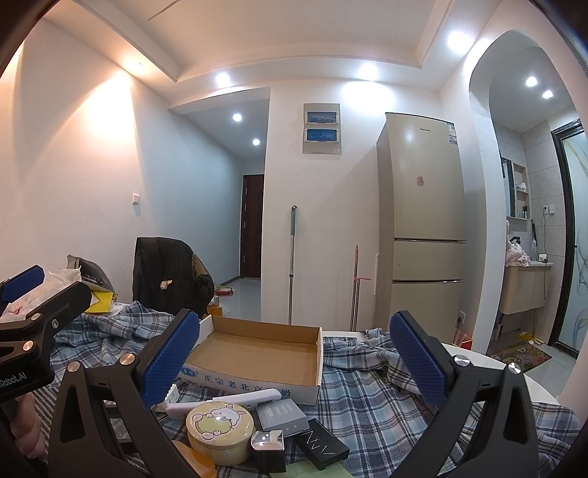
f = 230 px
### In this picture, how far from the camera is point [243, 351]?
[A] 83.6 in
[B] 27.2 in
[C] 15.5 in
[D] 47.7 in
[C] 15.5 in

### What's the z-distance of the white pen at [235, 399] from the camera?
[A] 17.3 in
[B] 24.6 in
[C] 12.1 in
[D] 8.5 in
[D] 8.5 in

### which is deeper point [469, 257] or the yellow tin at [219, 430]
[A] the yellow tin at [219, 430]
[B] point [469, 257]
[B] point [469, 257]

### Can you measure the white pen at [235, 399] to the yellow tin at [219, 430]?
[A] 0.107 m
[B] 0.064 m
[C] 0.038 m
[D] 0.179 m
[B] 0.064 m

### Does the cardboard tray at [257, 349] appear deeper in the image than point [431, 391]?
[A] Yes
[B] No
[A] Yes

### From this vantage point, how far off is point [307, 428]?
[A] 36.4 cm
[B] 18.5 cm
[B] 18.5 cm

